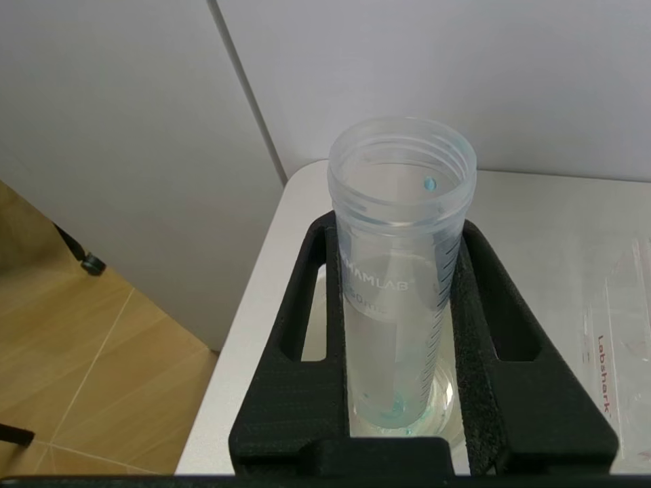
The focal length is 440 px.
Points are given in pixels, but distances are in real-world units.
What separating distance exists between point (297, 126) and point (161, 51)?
0.100 m

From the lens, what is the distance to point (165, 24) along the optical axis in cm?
27.1

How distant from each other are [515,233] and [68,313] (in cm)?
144.1

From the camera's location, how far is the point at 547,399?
68 millimetres

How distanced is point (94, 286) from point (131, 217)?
98.3 cm

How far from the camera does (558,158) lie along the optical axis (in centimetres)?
27.3

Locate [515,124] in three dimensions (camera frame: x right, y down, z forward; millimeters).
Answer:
(116, -73, 259)

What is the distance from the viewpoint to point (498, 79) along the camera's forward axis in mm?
236

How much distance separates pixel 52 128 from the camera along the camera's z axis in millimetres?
429

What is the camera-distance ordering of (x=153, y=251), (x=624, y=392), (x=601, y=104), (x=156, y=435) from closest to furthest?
(x=624, y=392) < (x=601, y=104) < (x=153, y=251) < (x=156, y=435)

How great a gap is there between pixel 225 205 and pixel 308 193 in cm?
15.9

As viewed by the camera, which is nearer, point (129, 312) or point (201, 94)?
point (201, 94)

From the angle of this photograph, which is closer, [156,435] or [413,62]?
[413,62]

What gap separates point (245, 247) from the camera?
535mm

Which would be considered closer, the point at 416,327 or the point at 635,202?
the point at 416,327

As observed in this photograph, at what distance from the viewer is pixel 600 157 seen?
0.862ft

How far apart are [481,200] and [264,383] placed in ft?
0.826

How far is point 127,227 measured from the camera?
1.970 feet

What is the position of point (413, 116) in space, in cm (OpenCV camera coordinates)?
(5.7, -8.2, 27.6)

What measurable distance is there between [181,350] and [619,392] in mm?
1173

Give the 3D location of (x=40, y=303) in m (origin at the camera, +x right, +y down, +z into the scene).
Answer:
(-0.888, 0.188, 1.425)

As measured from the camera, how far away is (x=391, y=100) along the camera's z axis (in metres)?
0.271

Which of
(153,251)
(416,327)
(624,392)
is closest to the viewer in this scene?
(416,327)
